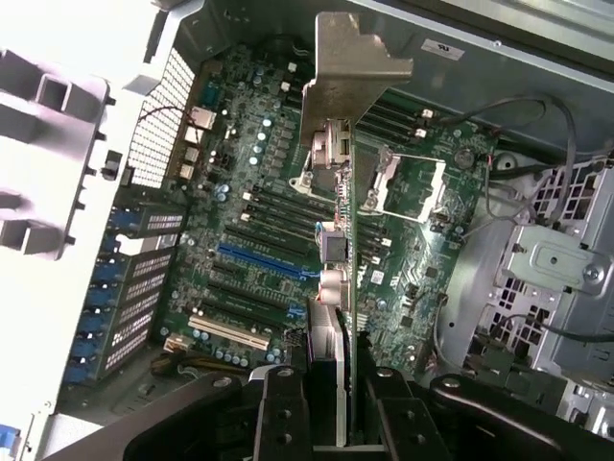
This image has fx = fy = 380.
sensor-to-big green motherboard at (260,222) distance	0.37 m
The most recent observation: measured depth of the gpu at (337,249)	0.14 m
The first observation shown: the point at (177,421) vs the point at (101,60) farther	the point at (101,60)
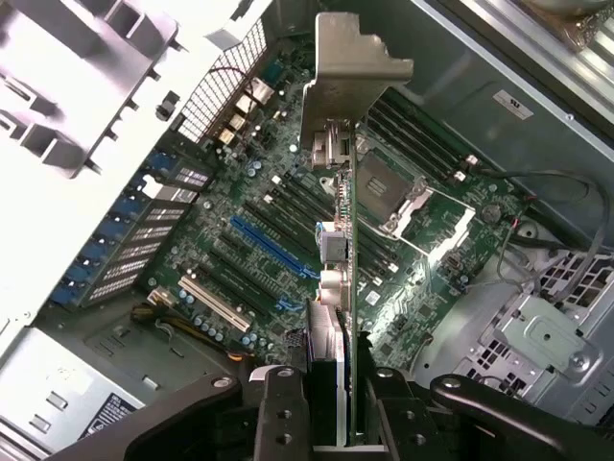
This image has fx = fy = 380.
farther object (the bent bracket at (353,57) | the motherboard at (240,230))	the motherboard
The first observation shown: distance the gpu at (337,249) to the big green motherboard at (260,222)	0.24 m
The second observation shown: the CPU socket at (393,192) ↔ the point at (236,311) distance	0.21 m
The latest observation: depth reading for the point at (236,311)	0.40 m
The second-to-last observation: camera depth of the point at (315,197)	0.39 m
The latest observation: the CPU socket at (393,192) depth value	0.39 m
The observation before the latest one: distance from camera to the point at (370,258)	0.37 m
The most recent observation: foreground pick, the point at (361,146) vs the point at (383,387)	the point at (383,387)
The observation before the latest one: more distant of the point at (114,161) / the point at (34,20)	the point at (34,20)
